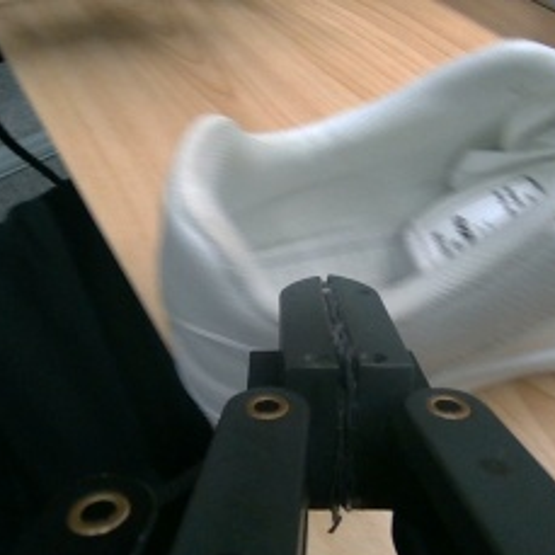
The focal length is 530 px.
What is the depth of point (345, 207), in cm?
18.7
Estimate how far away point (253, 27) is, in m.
0.337
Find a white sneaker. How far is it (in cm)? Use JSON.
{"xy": [551, 199], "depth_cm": 10.9}
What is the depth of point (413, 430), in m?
0.068
